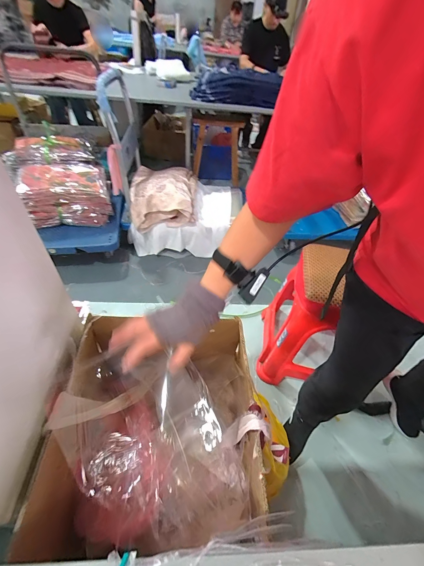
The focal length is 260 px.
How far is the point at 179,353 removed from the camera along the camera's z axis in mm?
443

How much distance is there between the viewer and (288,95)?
0.234 m

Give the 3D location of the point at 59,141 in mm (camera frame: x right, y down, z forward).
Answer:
(-830, -770, 1408)

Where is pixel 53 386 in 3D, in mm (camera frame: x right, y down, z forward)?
(-287, 186, 466)

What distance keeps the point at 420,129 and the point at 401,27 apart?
0.201 feet

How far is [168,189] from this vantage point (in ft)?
4.588

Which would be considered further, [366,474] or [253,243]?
[366,474]

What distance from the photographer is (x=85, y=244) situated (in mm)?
1321

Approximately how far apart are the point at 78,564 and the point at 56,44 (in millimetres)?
2391

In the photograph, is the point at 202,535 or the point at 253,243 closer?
the point at 253,243

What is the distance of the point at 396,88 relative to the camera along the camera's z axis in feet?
0.562

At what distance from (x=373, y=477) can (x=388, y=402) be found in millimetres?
285

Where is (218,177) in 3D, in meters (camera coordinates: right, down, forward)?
(0.064, -0.967, 2.366)

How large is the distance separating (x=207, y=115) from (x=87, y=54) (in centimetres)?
110.5

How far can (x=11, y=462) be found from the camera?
1.278 ft

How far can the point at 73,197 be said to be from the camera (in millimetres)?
1271

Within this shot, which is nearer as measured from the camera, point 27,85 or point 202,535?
point 202,535

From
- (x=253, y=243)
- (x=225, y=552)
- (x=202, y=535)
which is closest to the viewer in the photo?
(x=225, y=552)

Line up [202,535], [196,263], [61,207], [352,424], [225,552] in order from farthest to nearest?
[196,263] > [61,207] > [352,424] > [202,535] > [225,552]

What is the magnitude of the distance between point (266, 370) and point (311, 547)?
830 millimetres

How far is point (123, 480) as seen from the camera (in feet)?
1.424

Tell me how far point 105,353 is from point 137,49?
2681mm

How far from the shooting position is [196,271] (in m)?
1.497
